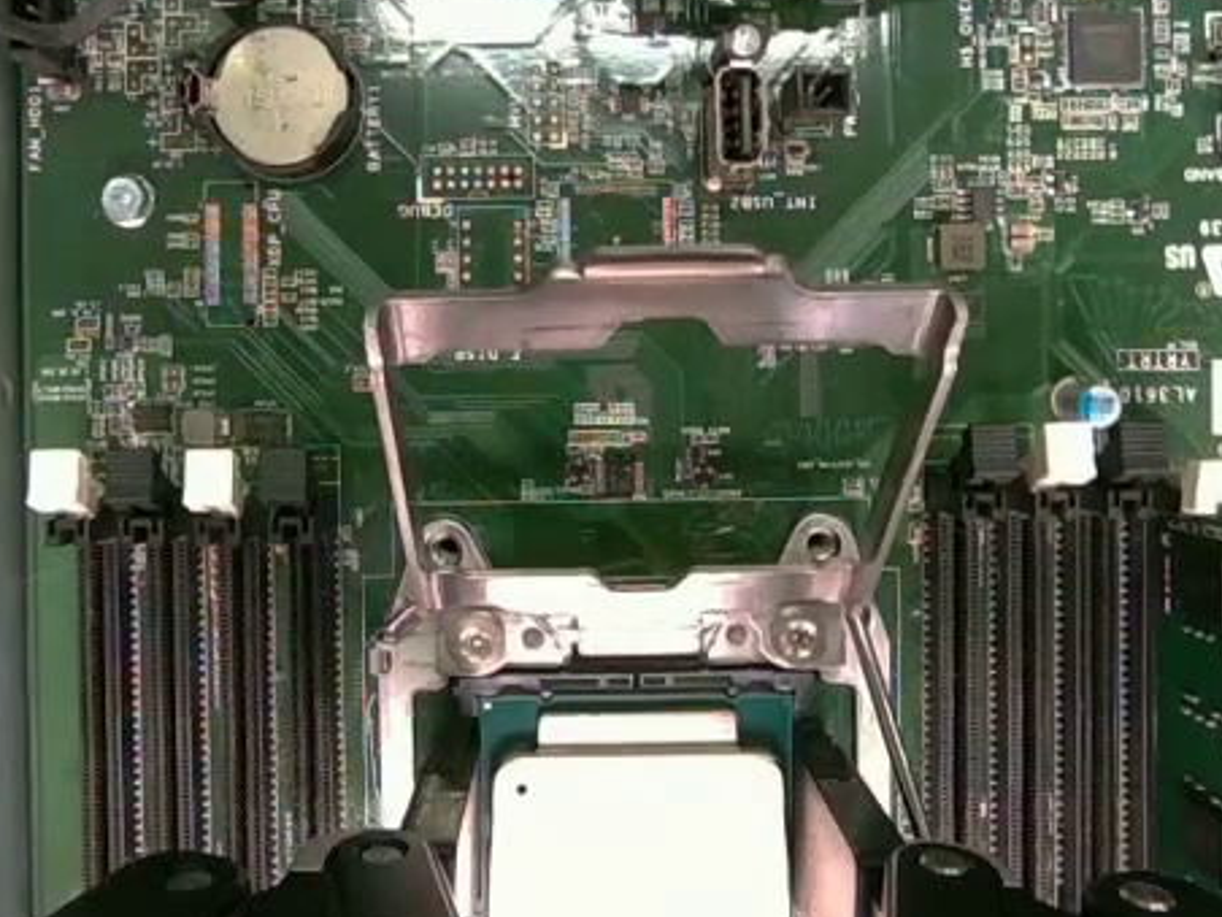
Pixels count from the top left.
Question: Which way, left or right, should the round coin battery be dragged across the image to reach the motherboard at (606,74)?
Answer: right

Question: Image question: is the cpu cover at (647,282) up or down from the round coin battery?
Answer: down

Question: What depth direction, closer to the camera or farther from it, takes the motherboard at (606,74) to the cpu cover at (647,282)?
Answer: closer

